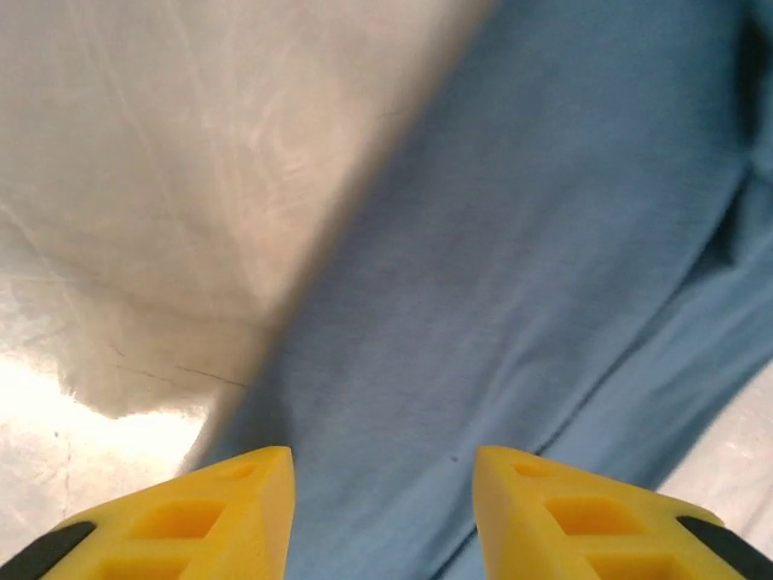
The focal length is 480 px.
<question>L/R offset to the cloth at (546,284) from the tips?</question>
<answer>4.5 centimetres right, approximately.</answer>
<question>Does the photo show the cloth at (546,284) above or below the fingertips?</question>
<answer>The cloth at (546,284) appears above the fingertips in the photo.</answer>
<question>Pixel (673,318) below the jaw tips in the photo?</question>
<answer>No.</answer>
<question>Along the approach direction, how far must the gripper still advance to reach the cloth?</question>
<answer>Roughly 4.9 centimetres.</answer>
